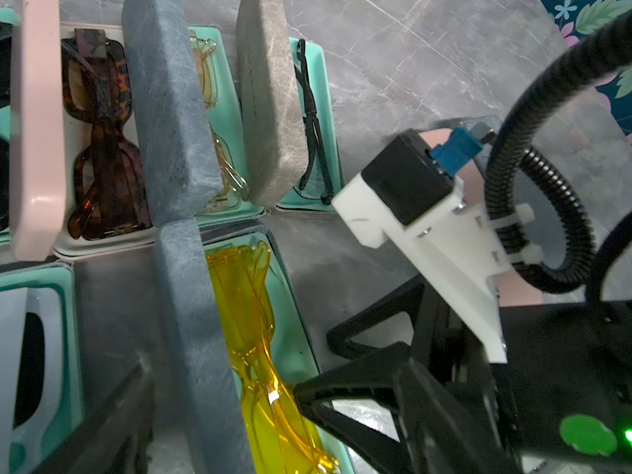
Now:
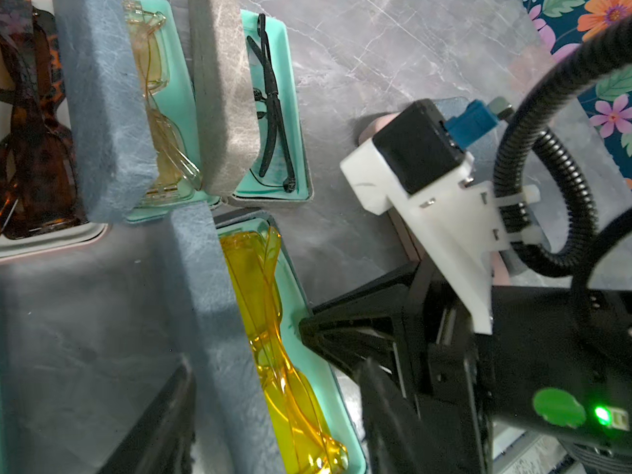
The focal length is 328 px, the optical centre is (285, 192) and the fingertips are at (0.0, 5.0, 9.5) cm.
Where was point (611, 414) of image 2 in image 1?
out of view
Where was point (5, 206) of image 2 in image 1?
[84, 211]
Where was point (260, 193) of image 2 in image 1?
[300, 205]
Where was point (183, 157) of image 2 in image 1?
[232, 171]
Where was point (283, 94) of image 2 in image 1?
[321, 113]
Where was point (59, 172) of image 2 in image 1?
[129, 182]
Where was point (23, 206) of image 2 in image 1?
[100, 212]
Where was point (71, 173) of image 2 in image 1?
[135, 183]
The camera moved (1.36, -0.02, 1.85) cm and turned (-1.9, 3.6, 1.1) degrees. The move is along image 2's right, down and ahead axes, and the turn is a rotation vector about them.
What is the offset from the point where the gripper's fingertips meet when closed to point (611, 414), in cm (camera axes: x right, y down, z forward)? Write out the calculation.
In image 1: out of view, so can't triangulate
Depth by eye ≈ 11.1 cm
Right of the camera ≈ 11.1 cm
Down from the camera ≈ 7.0 cm
From the fingertips = (right, down, depth) - fingertips = (11.1, 7.0, 11.1) - (0.0, 5.0, 9.5) = (11.1, 2.0, 1.6) cm
Between the fingers? no
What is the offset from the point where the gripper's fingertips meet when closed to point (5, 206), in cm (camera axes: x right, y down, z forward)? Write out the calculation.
In image 1: (84, 211)
Lens distortion: small
Without the rotation = (84, 211) rotated by (1.9, -3.6, -1.1) degrees = (55, 205)
Disparity in x = 55 - 5 = 50 px
Pixels from centre = 55 - 285 = -230 px
Depth = (focal length · move right - pixels from centre · move ahead) / disparity = (328 · 1.36 - (-230) · 1.85) / 50 = (446.08 - (-425.5)) / 50 = 871.58 / 50 = 17.4 cm
Right of the camera = (x - centre x) · depth / focal length = (5 - 285) · 17.4 / 328 = -14.9 cm
Down from the camera = (y - centre y) · depth / focal length = (206 - 192) · 17.4 / 328 = 0.7 cm
From the fingertips = (right, down, depth) - fingertips = (-14.9, 0.7, 17.4) - (0.0, 5.0, 9.5) = (-14.9, -4.3, 7.9) cm
Between the fingers? no
